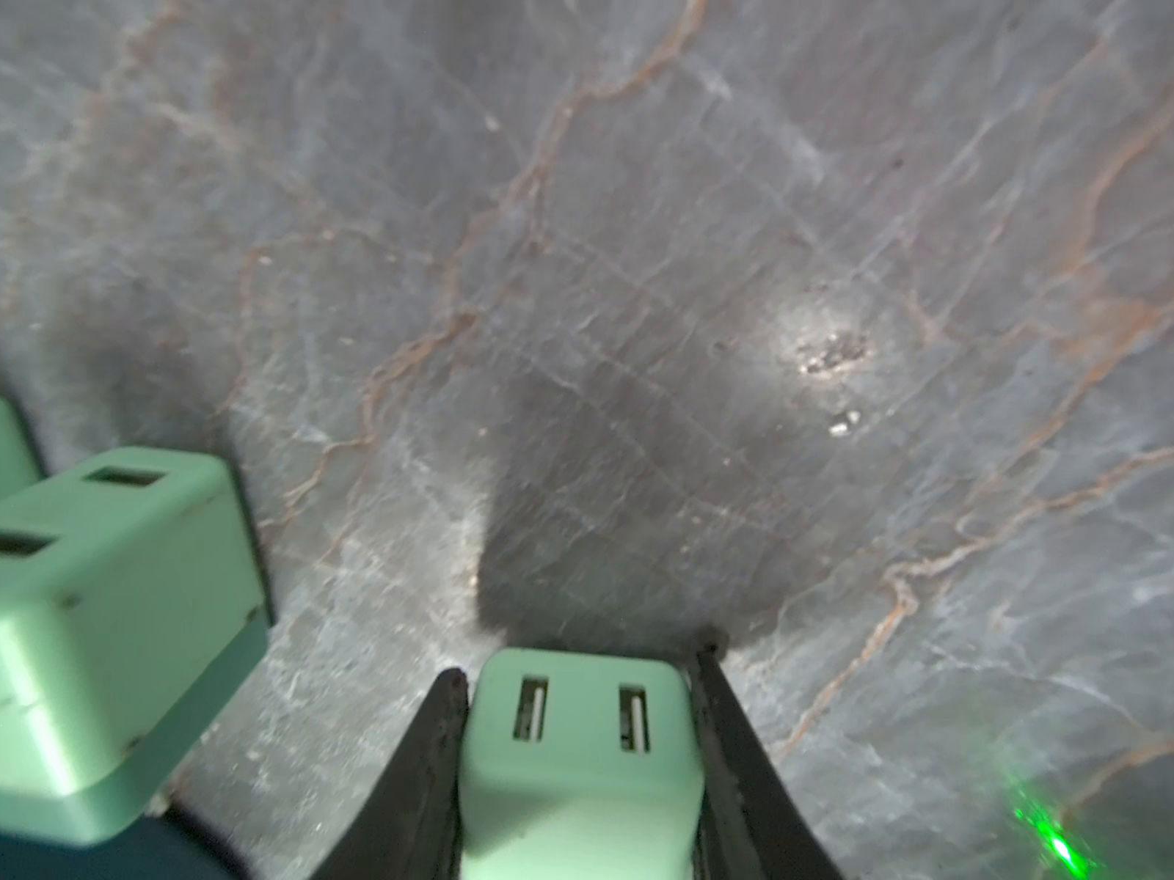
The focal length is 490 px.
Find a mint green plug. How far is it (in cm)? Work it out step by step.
Location: (580, 770)
Endpoints: (458, 761), (705, 781)
Apparent span = sqrt((705 - 458)^2 + (781 - 761)^2) = 248 px
True span: about 3.8 cm
Distance from the camera = focal length * true span / apparent span = 490 * 3.8 / 248 = 7.5 cm
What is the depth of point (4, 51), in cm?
7.2
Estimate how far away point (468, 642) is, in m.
0.109
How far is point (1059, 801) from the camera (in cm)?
10.7
